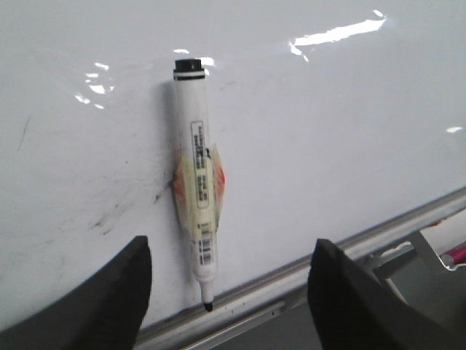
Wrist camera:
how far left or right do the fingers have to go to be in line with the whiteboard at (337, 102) Right by 2.8 inches
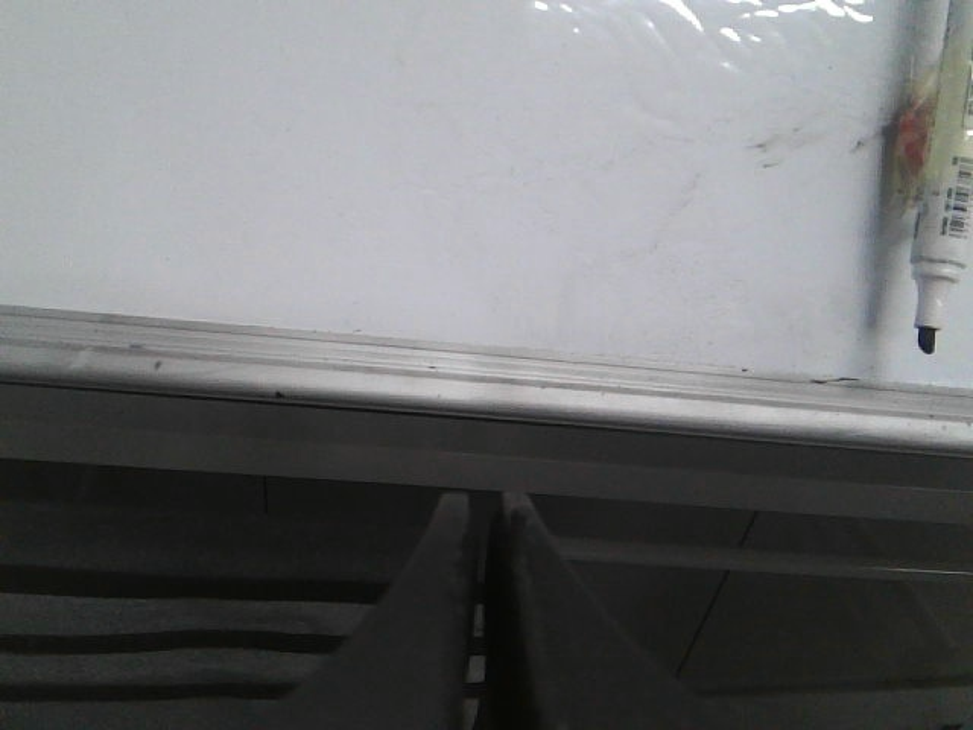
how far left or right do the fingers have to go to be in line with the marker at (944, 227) Right by 5.3 inches
